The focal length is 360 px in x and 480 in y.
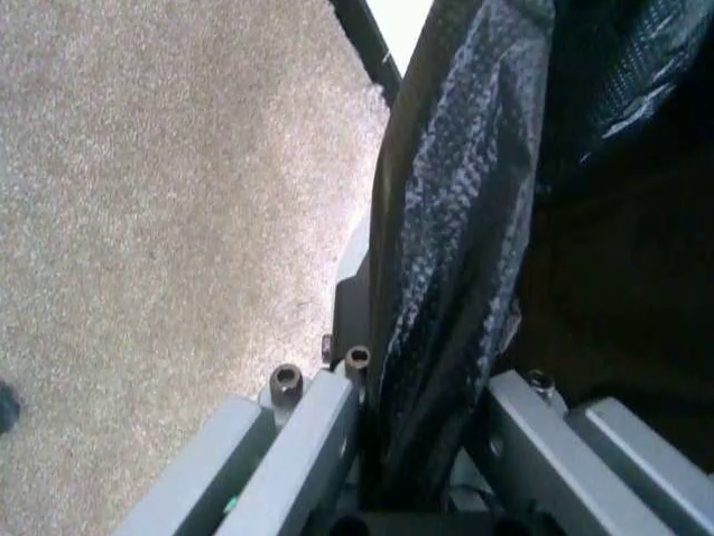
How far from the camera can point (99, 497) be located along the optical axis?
0.342m

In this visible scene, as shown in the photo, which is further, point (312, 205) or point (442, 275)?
point (312, 205)

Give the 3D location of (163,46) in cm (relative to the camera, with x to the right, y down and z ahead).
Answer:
(-18.9, -16.1, 34.9)

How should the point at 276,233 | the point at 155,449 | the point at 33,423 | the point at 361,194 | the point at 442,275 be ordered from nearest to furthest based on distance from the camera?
1. the point at 442,275
2. the point at 33,423
3. the point at 155,449
4. the point at 276,233
5. the point at 361,194

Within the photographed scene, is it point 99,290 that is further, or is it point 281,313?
point 281,313

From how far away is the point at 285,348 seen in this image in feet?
1.717

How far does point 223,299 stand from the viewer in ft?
1.421

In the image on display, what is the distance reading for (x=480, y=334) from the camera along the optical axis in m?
0.074

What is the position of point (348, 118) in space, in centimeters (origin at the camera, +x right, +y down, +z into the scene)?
(-1.4, -17.8, 57.7)

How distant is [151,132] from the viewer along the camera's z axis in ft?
1.148

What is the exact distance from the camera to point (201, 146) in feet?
1.281

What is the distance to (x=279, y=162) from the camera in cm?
47.9

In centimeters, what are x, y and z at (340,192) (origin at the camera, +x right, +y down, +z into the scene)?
(-2.7, -9.0, 58.3)

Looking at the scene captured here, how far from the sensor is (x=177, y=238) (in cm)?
38.1

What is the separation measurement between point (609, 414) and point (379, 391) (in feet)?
0.161

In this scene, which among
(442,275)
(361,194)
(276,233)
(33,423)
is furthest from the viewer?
(361,194)

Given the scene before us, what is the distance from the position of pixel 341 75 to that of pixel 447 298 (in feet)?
1.736

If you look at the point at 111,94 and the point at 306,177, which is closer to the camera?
the point at 111,94

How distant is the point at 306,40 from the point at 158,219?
26.8 cm

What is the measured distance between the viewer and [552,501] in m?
0.067

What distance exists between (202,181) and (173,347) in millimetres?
139

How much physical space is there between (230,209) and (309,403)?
0.383 meters

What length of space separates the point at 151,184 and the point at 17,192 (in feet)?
0.330
